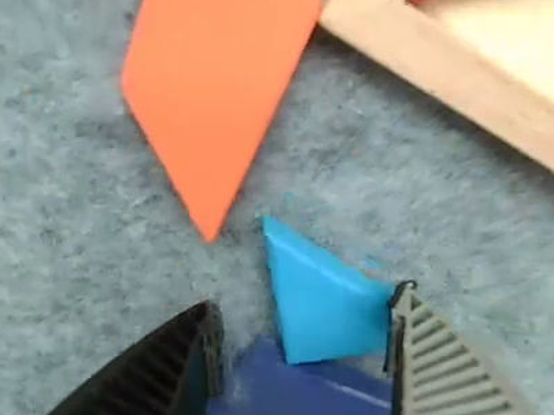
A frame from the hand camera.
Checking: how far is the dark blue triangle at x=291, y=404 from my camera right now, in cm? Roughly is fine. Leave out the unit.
14
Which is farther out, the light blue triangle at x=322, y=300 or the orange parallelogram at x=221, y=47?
light blue triangle
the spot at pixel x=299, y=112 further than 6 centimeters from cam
Yep.
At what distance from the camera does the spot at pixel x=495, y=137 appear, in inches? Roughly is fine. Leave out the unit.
5
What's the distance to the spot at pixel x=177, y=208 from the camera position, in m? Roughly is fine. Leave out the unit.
0.12
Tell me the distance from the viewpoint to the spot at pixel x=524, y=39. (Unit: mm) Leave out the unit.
104
